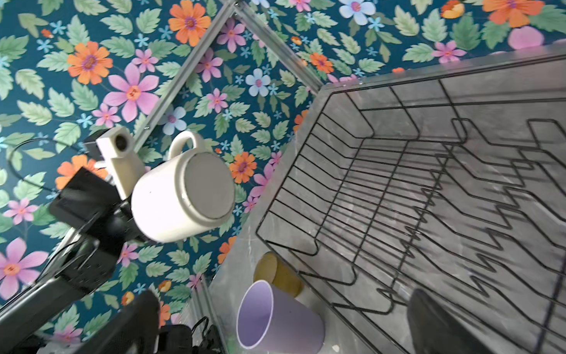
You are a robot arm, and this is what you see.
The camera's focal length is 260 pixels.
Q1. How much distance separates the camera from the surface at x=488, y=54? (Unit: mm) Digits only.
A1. 459

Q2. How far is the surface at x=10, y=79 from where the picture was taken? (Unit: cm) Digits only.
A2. 58.7

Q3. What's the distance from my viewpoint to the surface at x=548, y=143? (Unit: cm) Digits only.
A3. 33.6

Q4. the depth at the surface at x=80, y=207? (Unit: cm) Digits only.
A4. 35.1

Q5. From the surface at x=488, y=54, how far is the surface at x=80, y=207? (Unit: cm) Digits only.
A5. 69.4

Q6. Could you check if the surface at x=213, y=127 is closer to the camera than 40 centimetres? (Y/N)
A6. N

